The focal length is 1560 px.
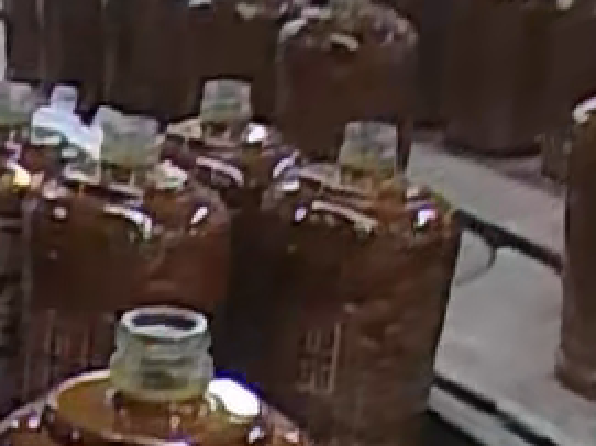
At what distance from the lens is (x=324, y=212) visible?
0.724 metres

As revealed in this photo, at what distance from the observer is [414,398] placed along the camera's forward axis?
0.738 m

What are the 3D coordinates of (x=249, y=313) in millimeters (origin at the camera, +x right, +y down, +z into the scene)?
(-23, 43, 747)

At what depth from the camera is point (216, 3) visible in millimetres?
1400

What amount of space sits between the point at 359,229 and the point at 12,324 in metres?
0.177

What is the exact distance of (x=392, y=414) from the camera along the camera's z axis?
73.3 cm

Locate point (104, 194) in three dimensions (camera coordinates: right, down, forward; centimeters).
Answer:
(-8.6, -1.3, 69.6)

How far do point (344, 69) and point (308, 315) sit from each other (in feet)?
1.205

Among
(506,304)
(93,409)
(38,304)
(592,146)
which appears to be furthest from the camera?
(506,304)

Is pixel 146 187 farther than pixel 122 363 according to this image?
Yes

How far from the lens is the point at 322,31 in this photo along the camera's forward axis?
1.140 m

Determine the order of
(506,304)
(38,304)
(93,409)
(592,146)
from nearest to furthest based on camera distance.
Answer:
(93,409) → (38,304) → (592,146) → (506,304)

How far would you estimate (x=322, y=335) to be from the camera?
0.734 m

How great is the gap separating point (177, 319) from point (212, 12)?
3.382ft

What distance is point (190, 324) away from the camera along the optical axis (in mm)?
419

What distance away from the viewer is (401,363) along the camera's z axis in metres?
0.725

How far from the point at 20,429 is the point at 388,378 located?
1.049 feet

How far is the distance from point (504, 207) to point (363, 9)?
0.402 metres

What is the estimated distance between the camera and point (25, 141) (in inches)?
30.85

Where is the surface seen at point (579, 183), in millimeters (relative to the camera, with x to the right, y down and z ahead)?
(147, -21, 839)

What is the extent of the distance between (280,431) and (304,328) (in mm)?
317

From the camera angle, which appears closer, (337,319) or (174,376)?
(174,376)
